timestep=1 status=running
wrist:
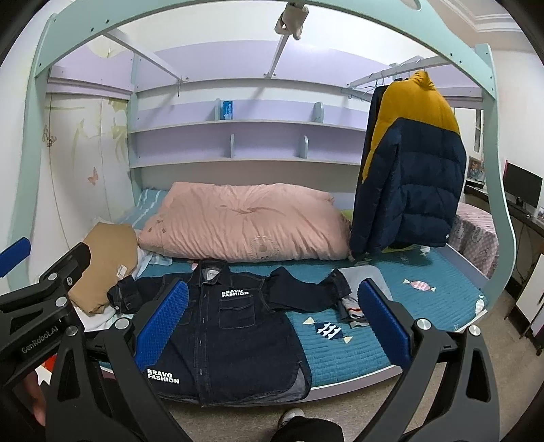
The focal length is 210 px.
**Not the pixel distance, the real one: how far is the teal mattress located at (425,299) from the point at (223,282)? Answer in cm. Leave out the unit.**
81.6

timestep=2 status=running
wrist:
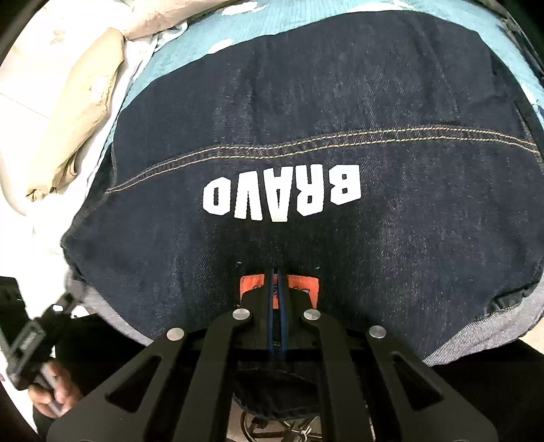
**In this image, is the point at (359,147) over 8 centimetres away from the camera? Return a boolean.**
true

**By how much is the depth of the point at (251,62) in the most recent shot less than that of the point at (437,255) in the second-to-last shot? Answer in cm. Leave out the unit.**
80.0

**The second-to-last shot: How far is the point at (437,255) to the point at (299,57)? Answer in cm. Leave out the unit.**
147.1

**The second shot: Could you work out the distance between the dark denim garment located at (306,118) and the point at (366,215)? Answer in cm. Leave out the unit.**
6.5

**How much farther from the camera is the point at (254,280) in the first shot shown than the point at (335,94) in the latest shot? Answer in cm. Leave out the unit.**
69.6

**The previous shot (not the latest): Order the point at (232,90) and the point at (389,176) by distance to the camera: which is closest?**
point at (389,176)

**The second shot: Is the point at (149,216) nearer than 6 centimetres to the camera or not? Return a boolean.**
false

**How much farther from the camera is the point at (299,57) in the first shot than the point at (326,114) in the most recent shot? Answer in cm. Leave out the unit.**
92.3

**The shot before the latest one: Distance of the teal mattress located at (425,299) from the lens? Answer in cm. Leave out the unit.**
65.2

